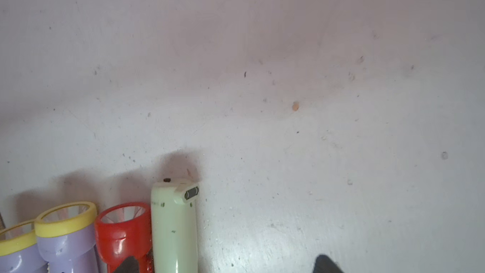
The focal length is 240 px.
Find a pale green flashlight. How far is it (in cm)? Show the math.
Position in the image: (174, 245)
Edge pixels: (153, 262), (198, 262)
Size in pixels = 198 − 153 = 45 px
True size ≈ 3.5 cm
Depth = focal length × true size ÷ size in pixels = 240 × 3.5 ÷ 45 = 18.7 cm
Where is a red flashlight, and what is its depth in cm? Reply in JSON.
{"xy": [123, 233], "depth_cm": 18.6}
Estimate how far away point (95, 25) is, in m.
0.224
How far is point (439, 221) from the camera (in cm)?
20.4
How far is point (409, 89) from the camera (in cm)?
20.2
